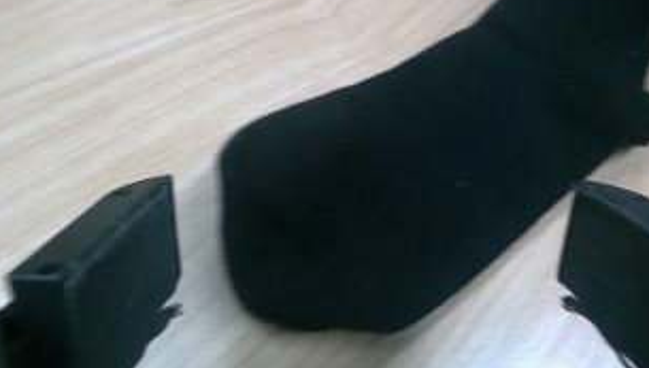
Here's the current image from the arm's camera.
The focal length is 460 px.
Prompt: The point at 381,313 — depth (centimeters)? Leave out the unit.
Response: 13.8

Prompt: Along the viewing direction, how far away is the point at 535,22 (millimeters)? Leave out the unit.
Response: 215

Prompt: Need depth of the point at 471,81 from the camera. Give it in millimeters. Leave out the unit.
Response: 191

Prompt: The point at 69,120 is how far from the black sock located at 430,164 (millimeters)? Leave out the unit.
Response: 131

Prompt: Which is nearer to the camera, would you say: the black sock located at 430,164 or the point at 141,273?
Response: point at 141,273

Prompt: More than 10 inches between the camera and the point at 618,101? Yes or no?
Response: no

